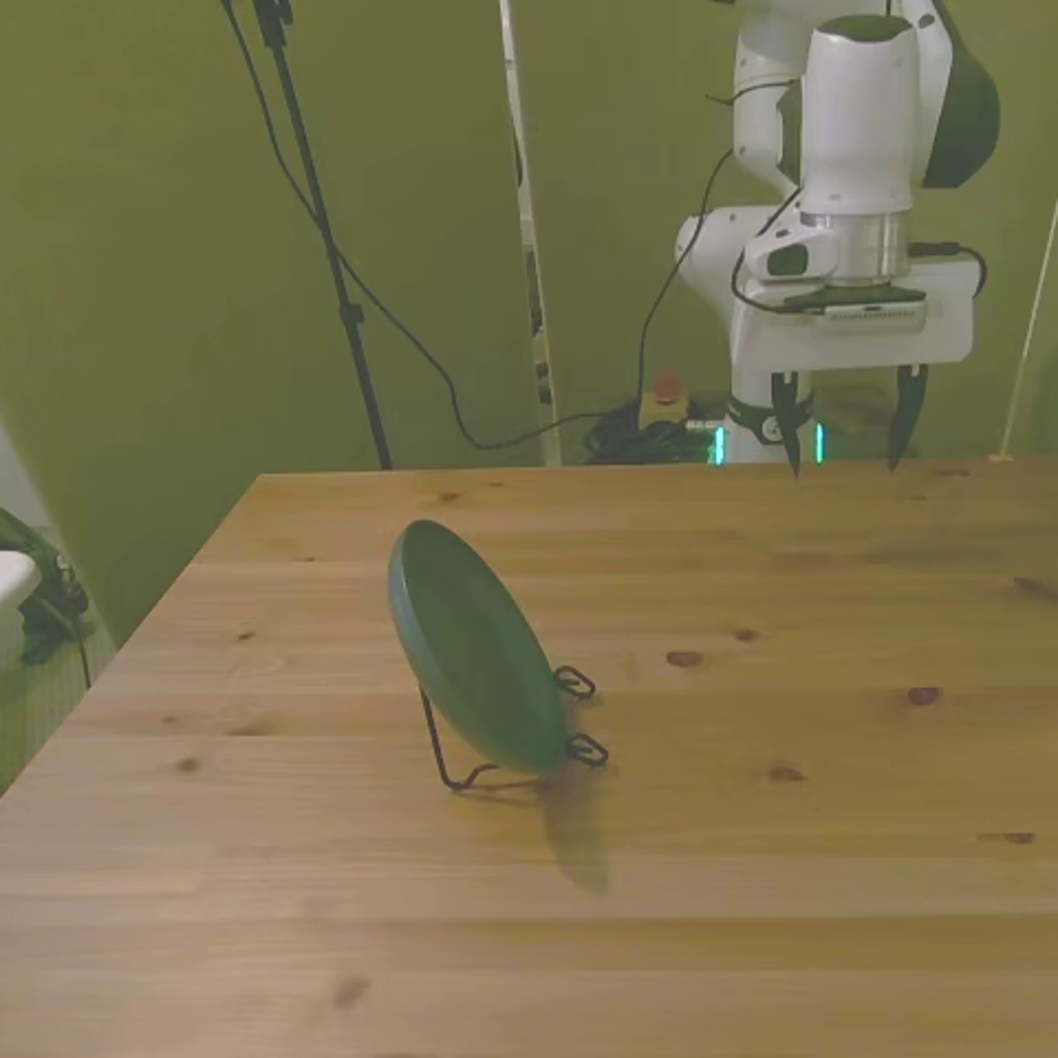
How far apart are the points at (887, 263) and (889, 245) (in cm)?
1.3
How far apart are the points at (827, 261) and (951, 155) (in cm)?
15.0
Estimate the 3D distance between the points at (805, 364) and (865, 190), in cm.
14.2
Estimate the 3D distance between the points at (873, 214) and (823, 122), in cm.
7.5
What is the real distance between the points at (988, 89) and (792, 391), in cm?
27.7
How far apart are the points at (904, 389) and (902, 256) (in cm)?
11.7
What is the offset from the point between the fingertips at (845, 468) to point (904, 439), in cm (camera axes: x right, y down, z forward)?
4.6, -2.3, -2.5
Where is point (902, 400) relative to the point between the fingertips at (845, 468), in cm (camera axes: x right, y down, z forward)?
3.9, -5.5, -4.1
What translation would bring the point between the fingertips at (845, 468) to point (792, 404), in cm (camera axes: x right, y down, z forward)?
-5.4, -5.2, -3.9
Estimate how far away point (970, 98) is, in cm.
67.0
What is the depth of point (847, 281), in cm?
65.4
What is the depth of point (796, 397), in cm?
72.9
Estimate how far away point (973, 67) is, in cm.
67.7
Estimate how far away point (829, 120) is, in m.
0.610
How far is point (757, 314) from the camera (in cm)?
68.6
